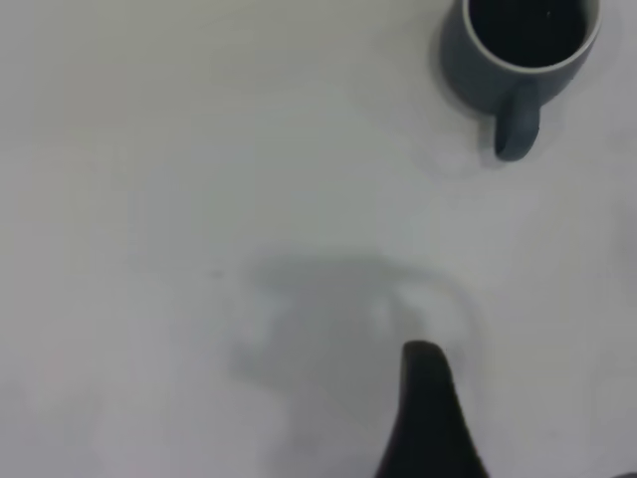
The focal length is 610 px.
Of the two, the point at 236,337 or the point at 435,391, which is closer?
the point at 435,391

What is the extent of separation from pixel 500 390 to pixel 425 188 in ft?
0.50

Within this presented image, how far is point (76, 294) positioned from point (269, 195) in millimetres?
165

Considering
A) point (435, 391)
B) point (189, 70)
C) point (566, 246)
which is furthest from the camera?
point (189, 70)

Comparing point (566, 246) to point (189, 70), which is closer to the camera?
point (566, 246)

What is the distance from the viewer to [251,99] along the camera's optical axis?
18.21 inches

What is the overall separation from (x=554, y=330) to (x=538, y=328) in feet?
0.04

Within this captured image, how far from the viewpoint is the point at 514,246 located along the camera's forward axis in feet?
1.44

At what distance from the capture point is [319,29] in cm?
46.0

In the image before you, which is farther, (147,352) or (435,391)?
(147,352)

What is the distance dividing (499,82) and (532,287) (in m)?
0.15

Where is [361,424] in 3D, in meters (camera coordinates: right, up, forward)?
(0.026, -0.129, 0.443)

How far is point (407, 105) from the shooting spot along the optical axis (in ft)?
1.48

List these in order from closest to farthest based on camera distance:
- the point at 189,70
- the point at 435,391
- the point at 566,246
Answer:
1. the point at 435,391
2. the point at 566,246
3. the point at 189,70

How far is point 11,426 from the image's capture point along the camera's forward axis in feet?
1.53

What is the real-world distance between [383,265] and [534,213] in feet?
0.37

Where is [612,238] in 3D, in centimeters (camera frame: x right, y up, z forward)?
(20.1, 0.5, 43.2)

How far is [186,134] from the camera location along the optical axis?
0.47 meters

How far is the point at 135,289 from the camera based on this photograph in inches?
18.23

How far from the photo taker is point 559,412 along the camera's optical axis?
1.410 ft

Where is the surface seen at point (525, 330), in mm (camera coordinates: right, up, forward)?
(141, -60, 434)

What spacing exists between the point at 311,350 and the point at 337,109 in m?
0.18

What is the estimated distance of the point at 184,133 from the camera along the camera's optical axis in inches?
18.34
